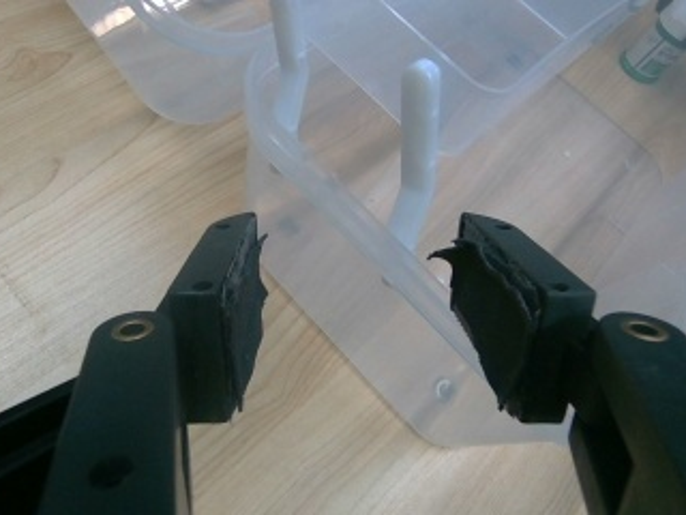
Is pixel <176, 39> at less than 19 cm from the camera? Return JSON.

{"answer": false}

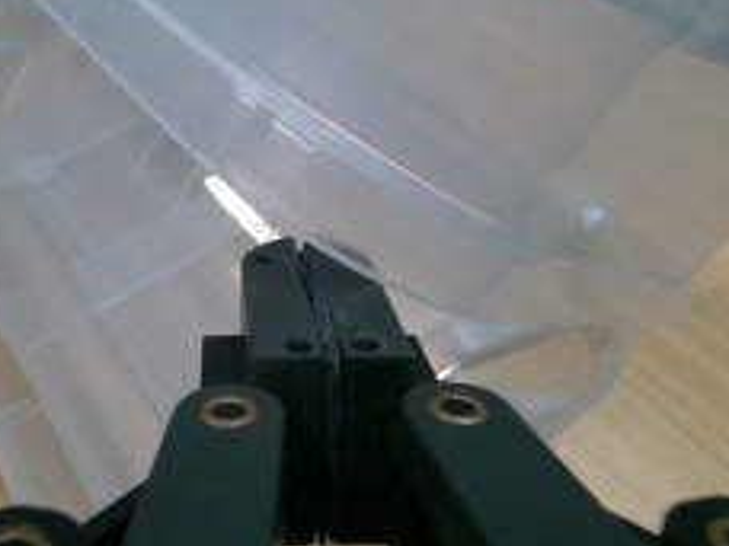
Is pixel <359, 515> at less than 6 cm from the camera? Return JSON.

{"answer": false}

